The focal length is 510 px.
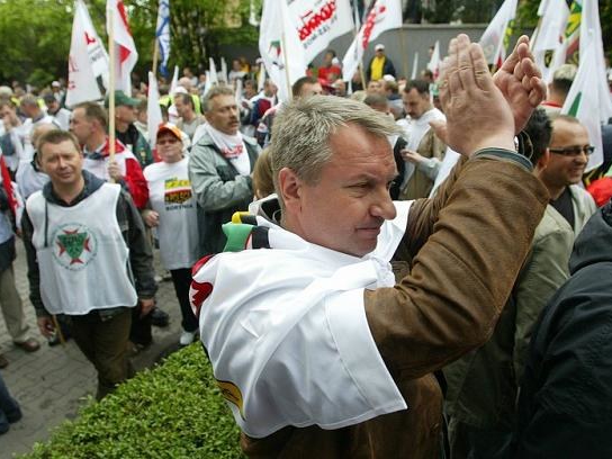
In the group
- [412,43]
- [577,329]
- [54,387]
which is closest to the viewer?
[577,329]

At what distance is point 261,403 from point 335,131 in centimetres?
66

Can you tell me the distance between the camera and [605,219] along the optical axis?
4.66 feet

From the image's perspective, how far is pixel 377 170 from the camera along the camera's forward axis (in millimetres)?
1252

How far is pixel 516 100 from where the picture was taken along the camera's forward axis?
1.26 m

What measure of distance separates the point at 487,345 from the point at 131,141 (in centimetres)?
537

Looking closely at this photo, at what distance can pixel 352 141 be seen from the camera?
126 centimetres

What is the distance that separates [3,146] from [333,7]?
22.5ft

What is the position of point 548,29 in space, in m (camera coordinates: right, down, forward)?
(2.38, -1.97, 5.07)

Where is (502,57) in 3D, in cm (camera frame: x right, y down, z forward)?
(221, -193, 579)

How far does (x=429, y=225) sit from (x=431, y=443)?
0.65 m

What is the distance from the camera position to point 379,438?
1.34m

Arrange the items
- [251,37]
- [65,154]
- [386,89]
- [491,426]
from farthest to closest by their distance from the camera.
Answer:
[251,37], [386,89], [65,154], [491,426]

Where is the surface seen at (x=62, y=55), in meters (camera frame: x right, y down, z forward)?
(-13.91, -9.93, 28.84)

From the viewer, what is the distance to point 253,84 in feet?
47.6

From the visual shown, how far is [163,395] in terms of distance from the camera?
261 centimetres

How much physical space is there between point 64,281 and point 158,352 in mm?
1760

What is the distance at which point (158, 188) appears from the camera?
4780mm

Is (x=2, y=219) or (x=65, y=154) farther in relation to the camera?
(x=2, y=219)

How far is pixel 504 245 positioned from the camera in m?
0.99

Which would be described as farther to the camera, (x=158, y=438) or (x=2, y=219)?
(x=2, y=219)

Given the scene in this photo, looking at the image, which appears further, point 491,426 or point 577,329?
point 491,426

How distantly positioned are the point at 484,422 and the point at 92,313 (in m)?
2.67
